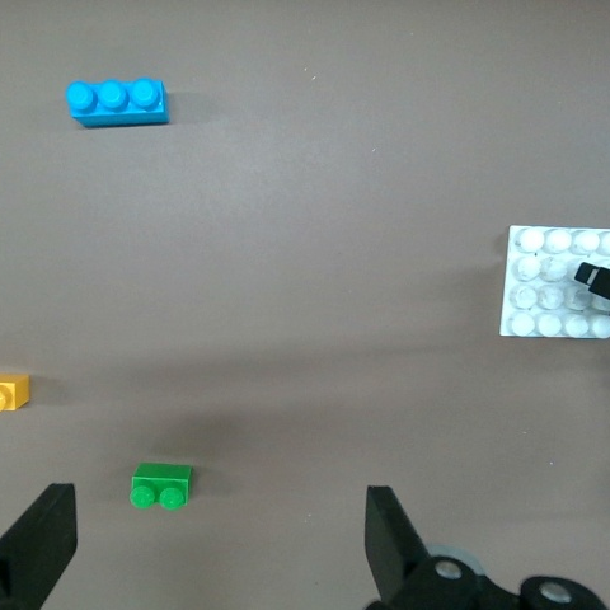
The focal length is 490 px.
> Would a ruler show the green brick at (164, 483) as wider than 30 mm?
yes
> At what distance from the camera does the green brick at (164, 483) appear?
That's 54.3 cm.
